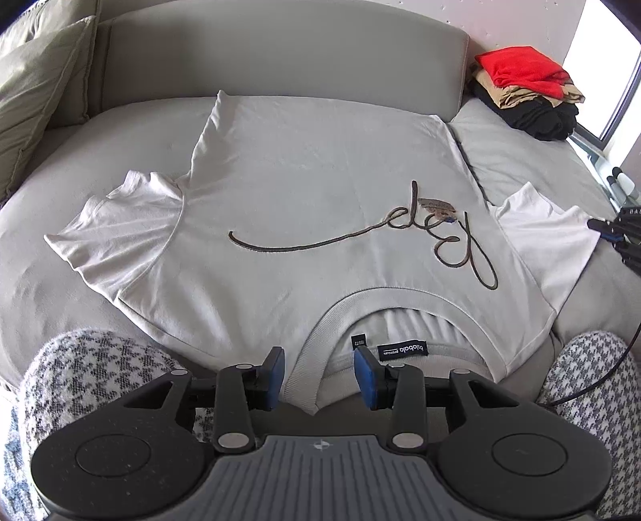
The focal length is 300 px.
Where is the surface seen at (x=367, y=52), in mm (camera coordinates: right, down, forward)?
(86, -485, 491)

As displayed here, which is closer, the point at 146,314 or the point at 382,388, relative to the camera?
the point at 382,388

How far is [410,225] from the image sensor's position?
30.5cm

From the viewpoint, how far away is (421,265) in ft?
0.865

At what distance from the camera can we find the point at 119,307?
0.181 meters

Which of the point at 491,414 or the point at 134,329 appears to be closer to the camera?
the point at 491,414

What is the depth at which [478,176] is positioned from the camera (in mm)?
444

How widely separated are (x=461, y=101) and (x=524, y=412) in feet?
2.344

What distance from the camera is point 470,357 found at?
201 mm

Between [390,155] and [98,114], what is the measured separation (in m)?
0.718

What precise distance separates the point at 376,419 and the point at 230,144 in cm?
38.6

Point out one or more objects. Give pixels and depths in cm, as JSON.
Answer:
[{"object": "script lettering", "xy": [370, 230], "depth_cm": 28.9}, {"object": "grey sofa", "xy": [533, 156], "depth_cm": 40.8}, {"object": "white T-shirt", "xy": [313, 209], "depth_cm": 30.1}, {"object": "collar", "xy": [361, 305], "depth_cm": 21.9}]

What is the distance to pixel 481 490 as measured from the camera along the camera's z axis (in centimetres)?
4.2

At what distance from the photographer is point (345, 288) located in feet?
0.753

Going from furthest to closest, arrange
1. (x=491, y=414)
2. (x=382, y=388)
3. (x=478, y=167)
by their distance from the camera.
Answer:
(x=478, y=167), (x=382, y=388), (x=491, y=414)

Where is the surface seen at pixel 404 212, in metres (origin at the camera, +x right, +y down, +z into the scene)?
(0.086, -0.080, 0.321)

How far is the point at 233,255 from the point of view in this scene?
238 millimetres

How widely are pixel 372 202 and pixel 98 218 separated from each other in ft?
0.995
